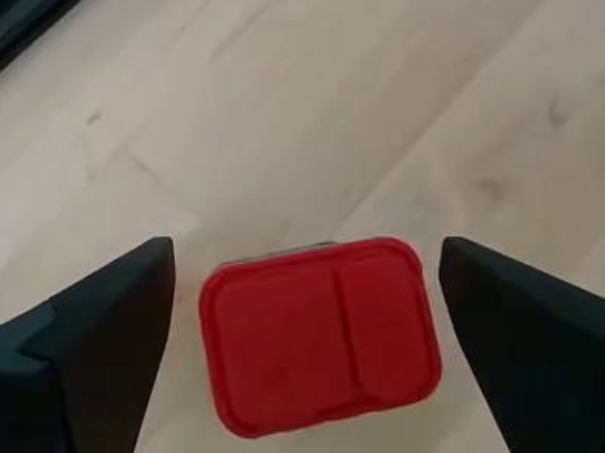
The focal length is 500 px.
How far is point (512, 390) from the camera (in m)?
0.082
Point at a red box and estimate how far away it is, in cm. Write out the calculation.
Position in the image: (314, 314)
Endpoints: (208, 357), (428, 313)
Size in pixels = √((428 - 208)² + (357 - 313)²) = 224 px
Physical size ≈ 6.2 cm
Distance from the camera = focal length · physical size / size in pixels = 500 · 6.2 / 224 = 13.8 cm
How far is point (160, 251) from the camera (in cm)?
9.9
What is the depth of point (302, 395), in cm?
13.4
